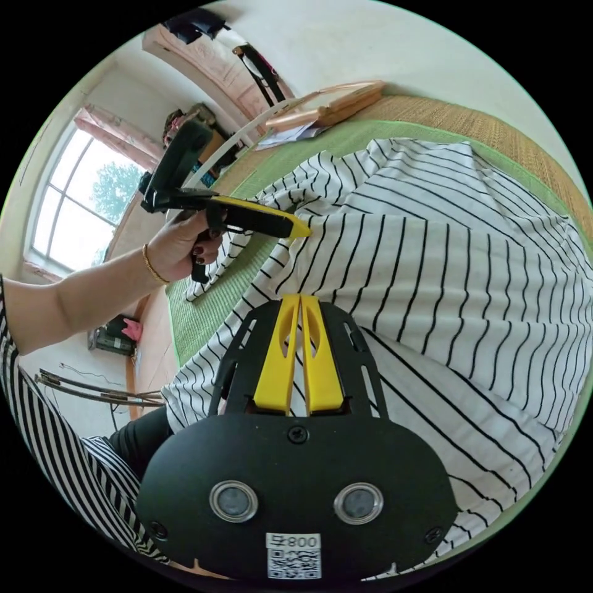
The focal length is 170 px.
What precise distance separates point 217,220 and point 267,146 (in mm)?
687

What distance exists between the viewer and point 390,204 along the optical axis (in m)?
0.21

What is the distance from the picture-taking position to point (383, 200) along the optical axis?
22.0cm

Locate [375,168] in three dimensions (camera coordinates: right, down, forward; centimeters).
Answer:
(13.9, -24.3, 24.2)

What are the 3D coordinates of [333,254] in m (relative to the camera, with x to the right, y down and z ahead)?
(0.048, -0.067, 0.235)

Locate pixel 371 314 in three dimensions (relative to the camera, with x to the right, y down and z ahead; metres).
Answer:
(0.083, 0.015, 0.189)

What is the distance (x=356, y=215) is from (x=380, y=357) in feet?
0.65

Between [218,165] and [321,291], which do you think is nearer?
[321,291]

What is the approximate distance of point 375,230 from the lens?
21.1cm

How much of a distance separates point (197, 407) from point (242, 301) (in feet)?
0.73

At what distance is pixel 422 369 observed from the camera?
0.479ft

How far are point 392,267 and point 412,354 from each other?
10.3 cm

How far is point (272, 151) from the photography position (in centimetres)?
51.9

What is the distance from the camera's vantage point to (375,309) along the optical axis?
0.19m

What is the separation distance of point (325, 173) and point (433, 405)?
413mm

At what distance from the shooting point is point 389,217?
0.679ft

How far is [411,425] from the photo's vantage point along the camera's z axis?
0.13 m

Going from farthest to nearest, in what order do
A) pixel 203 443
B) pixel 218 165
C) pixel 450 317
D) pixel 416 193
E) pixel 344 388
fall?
1. pixel 218 165
2. pixel 416 193
3. pixel 450 317
4. pixel 344 388
5. pixel 203 443

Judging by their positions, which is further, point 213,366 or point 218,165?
point 218,165

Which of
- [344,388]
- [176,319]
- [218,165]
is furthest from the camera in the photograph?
[218,165]

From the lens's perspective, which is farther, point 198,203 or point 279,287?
point 279,287

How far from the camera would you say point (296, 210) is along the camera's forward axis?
302mm

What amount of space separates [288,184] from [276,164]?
195mm
